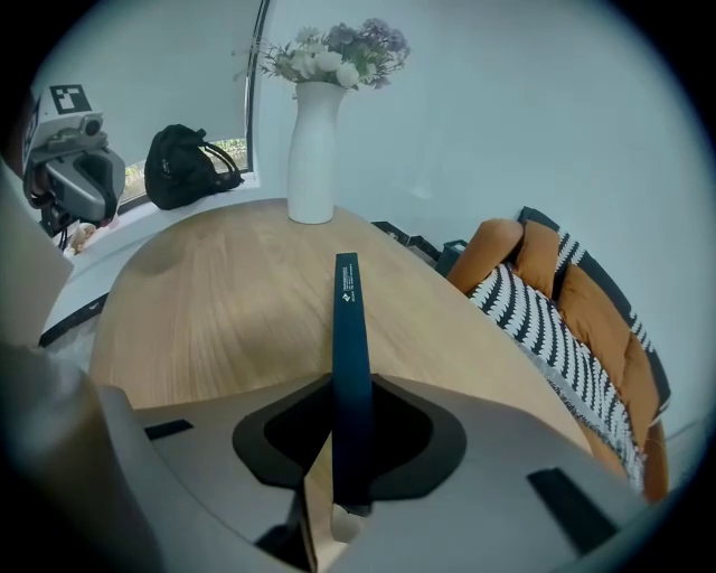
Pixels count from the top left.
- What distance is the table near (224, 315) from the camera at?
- about 144 mm
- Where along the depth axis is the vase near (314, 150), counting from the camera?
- about 214 mm
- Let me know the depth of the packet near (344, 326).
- about 110 mm
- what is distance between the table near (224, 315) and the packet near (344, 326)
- about 128 mm
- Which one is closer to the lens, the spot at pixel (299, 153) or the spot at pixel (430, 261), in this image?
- the spot at pixel (299, 153)
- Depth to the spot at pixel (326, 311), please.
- about 171 mm
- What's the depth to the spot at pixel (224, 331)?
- about 133 mm
